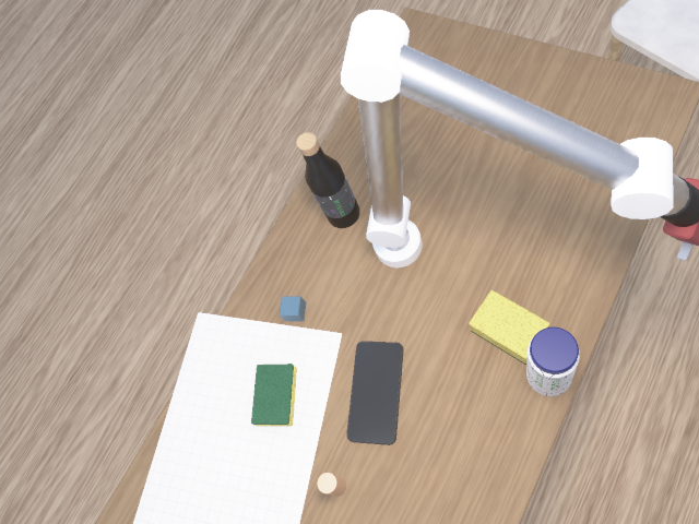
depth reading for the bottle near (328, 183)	102.5 centimetres
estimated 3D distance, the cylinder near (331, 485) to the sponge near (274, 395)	17.6 centimetres
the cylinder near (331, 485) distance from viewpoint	93.0 centimetres
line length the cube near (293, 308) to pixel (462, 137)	43.0 centimetres
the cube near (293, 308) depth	108.0 centimetres
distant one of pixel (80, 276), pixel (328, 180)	Pixel (80, 276)
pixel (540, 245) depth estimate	106.1 centimetres
